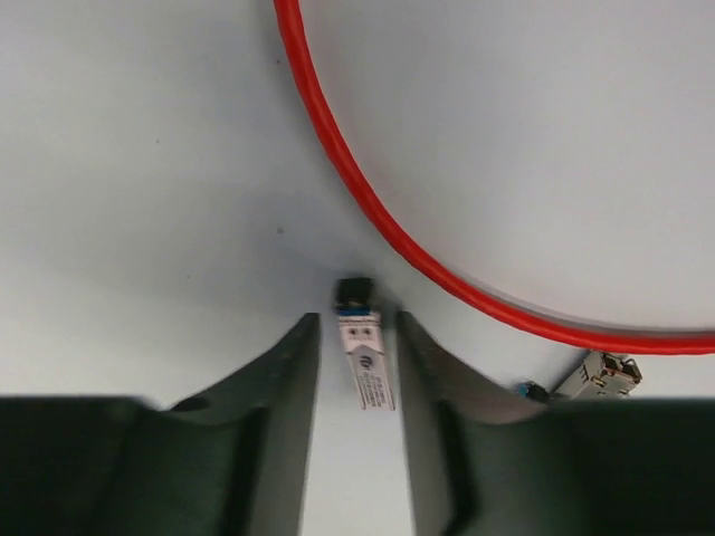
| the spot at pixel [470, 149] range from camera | 118 millimeters. |
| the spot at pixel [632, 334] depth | 141 millimeters. |
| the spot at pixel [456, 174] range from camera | 122 millimeters. |
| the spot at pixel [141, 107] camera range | 127 millimeters. |
